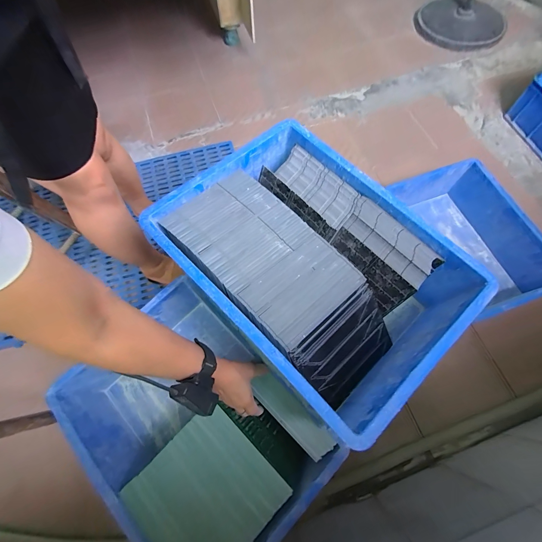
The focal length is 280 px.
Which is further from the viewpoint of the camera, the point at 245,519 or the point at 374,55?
the point at 374,55

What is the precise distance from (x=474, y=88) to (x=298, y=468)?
1724 mm

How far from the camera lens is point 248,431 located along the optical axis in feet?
1.68

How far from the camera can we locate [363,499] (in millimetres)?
677

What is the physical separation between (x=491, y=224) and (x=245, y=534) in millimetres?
1075

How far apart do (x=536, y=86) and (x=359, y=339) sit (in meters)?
1.31

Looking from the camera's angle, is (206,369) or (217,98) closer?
(206,369)

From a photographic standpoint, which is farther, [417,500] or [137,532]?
[417,500]

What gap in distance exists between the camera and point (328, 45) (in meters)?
1.71

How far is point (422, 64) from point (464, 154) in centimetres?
63.9

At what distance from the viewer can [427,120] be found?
4.096 feet

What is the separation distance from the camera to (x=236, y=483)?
1.571ft

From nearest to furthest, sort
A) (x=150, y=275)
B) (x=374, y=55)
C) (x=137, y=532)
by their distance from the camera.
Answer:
(x=137, y=532), (x=150, y=275), (x=374, y=55)

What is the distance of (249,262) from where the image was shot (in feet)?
1.50

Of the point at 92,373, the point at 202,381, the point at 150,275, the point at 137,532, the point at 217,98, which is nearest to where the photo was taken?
the point at 202,381

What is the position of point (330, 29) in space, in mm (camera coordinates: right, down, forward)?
(375, -1511, 1729)

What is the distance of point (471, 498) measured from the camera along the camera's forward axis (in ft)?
1.82

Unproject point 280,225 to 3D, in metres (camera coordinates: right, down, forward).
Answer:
(0.017, -0.081, 0.487)

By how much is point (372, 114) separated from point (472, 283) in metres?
1.14

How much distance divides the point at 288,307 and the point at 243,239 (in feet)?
0.45

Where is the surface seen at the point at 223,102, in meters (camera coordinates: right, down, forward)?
(-0.227, -0.812, 1.331)

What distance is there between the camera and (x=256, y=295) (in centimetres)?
43.3

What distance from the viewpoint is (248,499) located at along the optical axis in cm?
46.6
